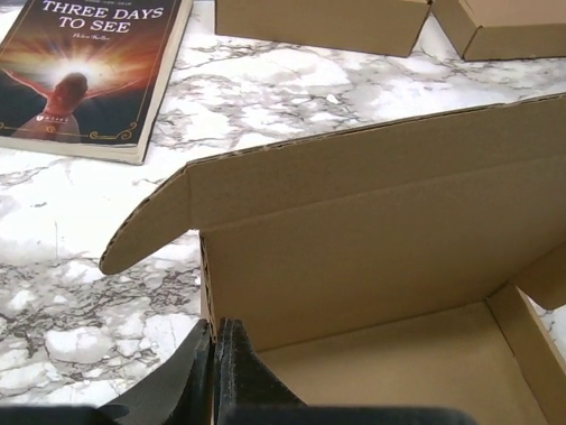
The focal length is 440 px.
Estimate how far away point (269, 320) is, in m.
0.226
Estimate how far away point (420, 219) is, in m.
0.173
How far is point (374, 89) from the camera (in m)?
0.382
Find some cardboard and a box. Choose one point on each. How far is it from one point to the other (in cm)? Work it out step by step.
Cardboard: pixel (379, 27), depth ≈ 38.2 cm
Box: pixel (377, 255), depth ≈ 19.0 cm
Difference across the image ≈ 21.8 cm
Depth difference = 38.2 - 19.0 = 19.2 cm
Total distance = √(difference across the image² + depth difference²) = √(21.8² + 19.2²) = 29.0 cm
